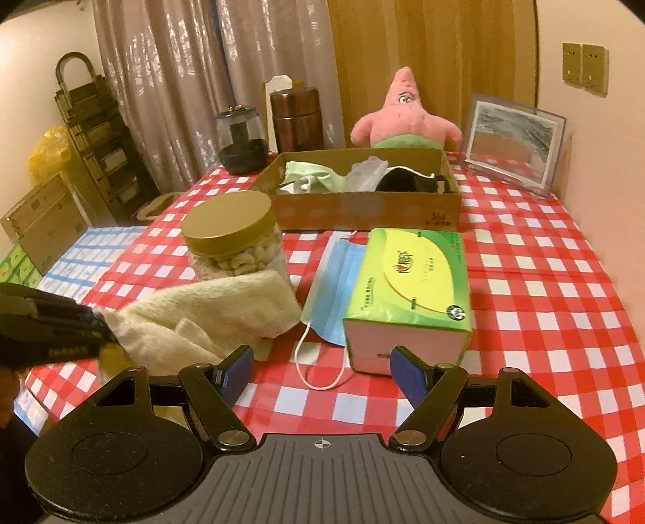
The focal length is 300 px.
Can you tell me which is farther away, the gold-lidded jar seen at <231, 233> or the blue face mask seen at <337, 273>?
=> blue face mask
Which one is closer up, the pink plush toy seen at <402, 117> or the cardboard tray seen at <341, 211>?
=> cardboard tray
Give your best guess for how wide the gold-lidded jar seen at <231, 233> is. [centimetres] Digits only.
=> 8.9
